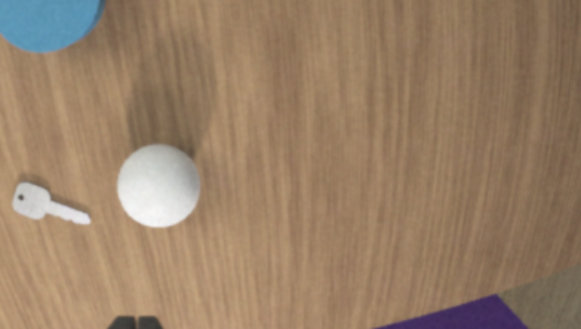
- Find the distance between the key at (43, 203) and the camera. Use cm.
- Its depth is about 21.9 cm.
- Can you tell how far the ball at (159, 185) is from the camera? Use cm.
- 19.8 cm.
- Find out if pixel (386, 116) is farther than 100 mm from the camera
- Yes.
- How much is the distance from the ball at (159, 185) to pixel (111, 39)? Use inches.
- 3.2 in
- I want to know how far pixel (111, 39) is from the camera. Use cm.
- Looks like 20.6 cm.
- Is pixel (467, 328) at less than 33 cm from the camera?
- No.
